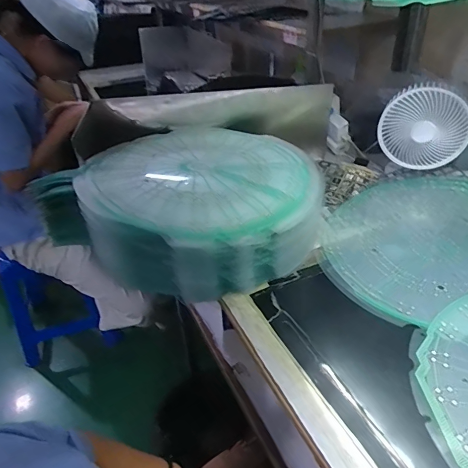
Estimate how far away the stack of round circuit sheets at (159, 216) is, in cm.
65.9
